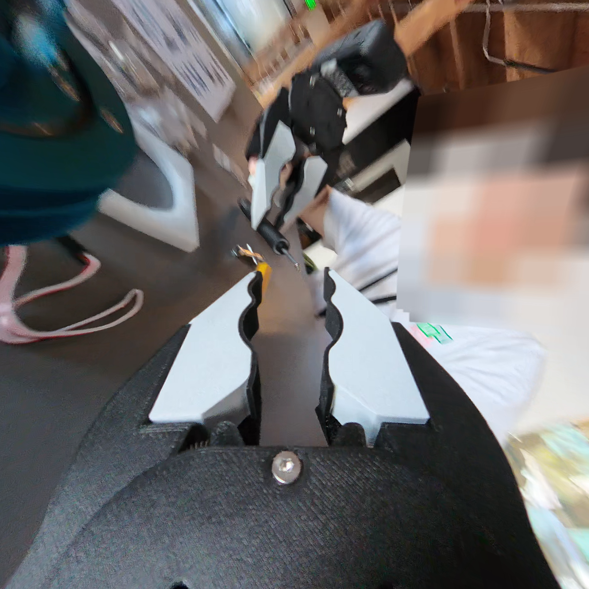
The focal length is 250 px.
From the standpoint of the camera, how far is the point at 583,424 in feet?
5.321

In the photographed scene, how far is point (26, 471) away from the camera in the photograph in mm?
91

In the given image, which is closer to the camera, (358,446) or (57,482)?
(358,446)

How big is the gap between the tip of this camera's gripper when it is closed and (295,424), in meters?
0.151

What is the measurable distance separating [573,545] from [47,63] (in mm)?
2481

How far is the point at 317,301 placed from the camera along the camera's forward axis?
0.498m

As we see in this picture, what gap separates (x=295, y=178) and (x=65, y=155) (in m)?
0.228

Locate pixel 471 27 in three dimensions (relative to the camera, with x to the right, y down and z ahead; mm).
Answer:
(2113, -3183, 2942)

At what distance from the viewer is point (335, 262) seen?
21.57 inches

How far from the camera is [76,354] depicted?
119mm

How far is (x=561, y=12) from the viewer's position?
2.011m

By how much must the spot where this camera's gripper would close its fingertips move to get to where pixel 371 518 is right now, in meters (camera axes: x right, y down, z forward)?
(0.014, 0.054, -0.109)

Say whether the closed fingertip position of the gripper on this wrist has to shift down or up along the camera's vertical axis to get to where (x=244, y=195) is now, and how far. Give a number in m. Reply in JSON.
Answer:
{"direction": "up", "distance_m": 0.139}

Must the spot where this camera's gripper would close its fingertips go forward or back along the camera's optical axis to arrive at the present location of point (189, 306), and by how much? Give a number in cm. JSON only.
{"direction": "forward", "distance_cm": 3.8}

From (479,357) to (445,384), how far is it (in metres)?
0.340

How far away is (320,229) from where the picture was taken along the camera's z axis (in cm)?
60.7

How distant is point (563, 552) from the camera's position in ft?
4.410

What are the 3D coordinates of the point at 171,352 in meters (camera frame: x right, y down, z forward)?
(-0.040, 0.019, 0.082)

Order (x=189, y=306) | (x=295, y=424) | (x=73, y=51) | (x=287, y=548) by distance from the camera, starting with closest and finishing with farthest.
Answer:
1. (x=287, y=548)
2. (x=73, y=51)
3. (x=189, y=306)
4. (x=295, y=424)

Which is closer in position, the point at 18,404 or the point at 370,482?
the point at 370,482

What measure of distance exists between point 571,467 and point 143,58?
262.5 cm

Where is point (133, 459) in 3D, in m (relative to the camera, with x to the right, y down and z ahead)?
(-0.036, 0.037, 0.055)

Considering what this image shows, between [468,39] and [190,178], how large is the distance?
4.667 metres

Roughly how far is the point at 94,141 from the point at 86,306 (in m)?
0.086

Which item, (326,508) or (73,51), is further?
(73,51)

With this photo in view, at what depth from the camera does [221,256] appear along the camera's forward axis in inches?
10.09

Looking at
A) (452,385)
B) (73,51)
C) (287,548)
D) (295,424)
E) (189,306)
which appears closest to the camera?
(287,548)
